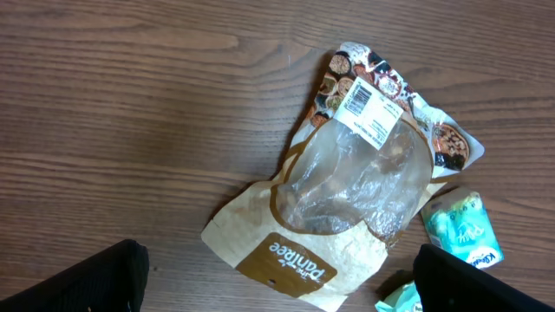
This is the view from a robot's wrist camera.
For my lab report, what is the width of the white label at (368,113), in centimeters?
4.4 centimeters
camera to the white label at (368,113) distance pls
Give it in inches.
8.5 inches
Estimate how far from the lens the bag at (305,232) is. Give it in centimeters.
22.1 centimeters
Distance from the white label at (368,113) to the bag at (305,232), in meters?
0.105 meters
